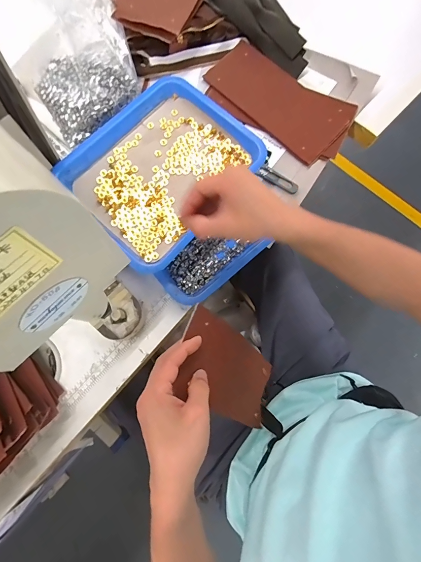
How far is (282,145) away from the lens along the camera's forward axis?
0.531m

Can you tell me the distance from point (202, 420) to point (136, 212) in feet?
1.034

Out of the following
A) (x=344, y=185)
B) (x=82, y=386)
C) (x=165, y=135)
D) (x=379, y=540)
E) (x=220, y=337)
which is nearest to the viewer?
(x=379, y=540)

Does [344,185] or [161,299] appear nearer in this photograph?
[161,299]

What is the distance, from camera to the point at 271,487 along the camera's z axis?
35.9 centimetres

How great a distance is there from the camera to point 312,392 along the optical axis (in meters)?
0.534

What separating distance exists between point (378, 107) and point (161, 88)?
0.985m

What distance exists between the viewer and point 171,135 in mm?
499

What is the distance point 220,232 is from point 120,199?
0.691ft

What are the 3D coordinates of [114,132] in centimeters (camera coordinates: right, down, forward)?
(-15.2, -23.5, 48.1)

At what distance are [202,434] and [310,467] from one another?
5.41 inches

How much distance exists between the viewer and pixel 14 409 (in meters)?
0.394

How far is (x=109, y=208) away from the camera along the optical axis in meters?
0.465

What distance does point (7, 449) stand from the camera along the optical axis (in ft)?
1.192

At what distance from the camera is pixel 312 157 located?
1.716ft

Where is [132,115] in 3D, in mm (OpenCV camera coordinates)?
(-126, -267, 490)

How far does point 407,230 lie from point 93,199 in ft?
4.298

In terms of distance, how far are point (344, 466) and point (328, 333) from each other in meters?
0.353

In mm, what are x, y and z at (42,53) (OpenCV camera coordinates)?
(-278, -376, 501)

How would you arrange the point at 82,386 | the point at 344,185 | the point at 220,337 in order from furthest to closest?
the point at 344,185, the point at 82,386, the point at 220,337

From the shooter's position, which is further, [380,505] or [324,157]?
[324,157]

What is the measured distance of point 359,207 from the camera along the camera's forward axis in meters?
1.322

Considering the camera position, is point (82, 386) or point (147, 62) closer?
point (82, 386)
